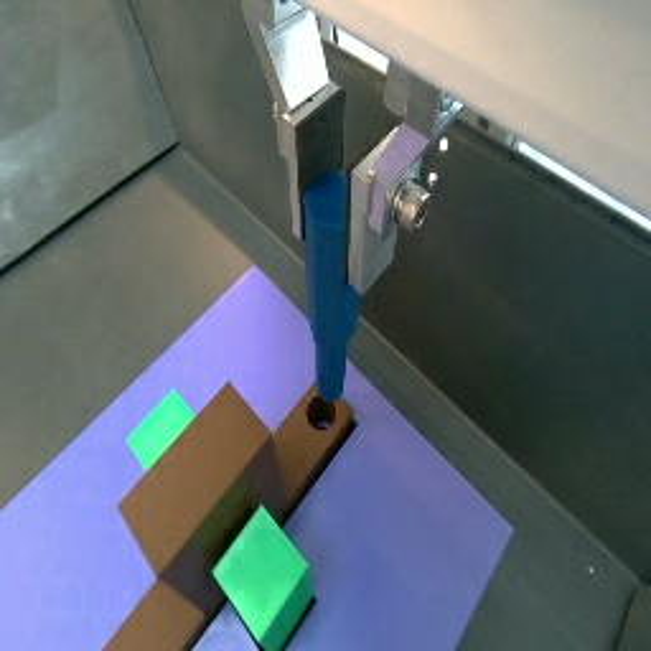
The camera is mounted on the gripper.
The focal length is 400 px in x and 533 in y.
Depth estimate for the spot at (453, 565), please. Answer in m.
0.218m

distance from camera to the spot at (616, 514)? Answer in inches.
10.2in

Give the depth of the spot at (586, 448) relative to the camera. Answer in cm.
25.8cm

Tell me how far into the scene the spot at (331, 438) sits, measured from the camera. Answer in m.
0.245m

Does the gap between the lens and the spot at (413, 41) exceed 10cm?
no

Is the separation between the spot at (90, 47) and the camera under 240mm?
no

